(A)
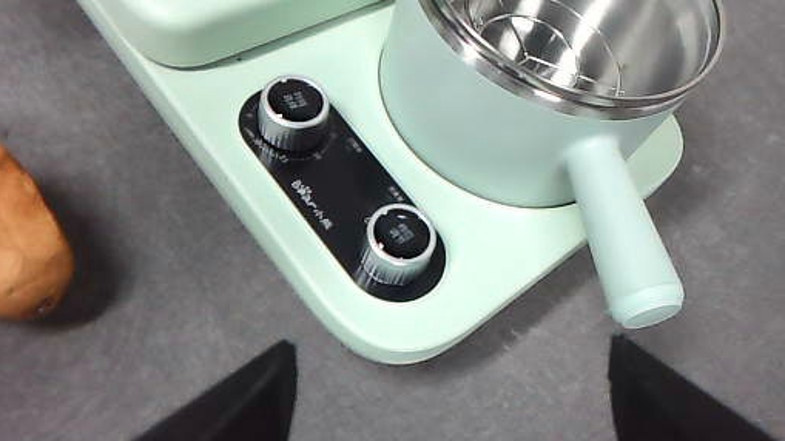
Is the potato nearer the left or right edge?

left

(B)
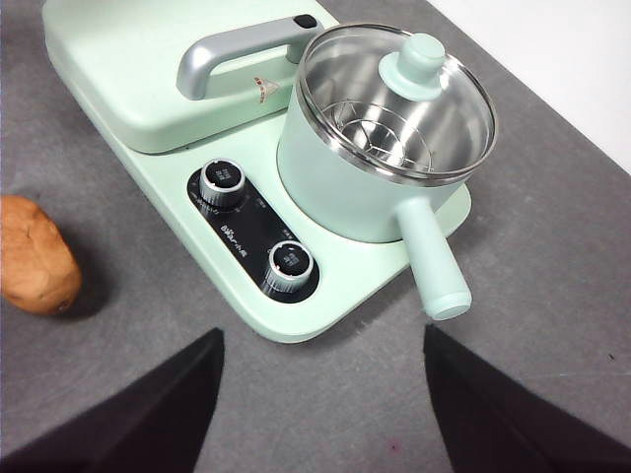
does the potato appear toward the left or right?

left

